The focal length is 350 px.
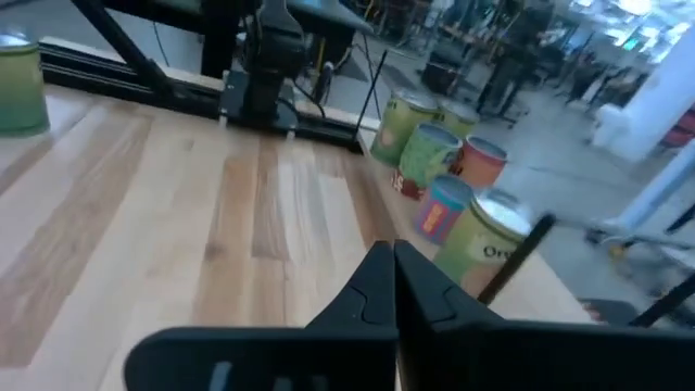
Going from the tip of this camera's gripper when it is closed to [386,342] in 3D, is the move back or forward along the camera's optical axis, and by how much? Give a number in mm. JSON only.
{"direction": "back", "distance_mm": 74}

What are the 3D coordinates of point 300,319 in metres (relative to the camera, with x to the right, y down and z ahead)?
(-0.045, 0.108, 0.314)

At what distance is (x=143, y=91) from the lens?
0.519m

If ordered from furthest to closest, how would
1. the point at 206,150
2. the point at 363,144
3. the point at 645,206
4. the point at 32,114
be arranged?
the point at 645,206
the point at 363,144
the point at 206,150
the point at 32,114

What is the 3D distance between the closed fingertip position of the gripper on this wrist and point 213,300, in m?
0.242

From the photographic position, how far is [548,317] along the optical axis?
360mm

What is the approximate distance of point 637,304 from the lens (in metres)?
2.206

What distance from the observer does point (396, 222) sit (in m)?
0.415

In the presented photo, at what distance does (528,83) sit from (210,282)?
17.250 ft

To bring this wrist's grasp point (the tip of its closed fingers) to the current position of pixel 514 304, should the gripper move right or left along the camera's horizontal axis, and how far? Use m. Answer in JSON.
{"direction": "right", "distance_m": 0.155}

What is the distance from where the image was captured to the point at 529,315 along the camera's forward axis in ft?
1.153

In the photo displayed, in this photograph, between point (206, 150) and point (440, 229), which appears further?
point (206, 150)

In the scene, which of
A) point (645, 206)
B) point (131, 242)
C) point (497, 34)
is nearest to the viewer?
point (131, 242)

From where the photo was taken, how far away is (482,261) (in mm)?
290

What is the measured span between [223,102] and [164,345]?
0.580m

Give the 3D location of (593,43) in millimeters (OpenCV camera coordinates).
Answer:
(3039, -1934, 4387)

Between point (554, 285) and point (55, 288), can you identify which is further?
point (554, 285)

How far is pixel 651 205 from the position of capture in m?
2.785

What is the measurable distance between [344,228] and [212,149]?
219 mm

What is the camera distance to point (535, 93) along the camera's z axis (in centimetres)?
471.9

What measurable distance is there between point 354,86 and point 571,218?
92.09 inches

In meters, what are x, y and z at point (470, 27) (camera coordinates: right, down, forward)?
(1.476, -2.104, 4.337)

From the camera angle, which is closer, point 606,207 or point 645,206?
point 645,206

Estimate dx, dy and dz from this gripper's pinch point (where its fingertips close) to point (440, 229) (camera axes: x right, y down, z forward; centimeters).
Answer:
(8.8, 1.6, 28.0)

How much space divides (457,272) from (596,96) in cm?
554.7

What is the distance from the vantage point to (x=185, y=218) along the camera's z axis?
1.209 ft

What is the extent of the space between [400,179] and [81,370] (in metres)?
0.362
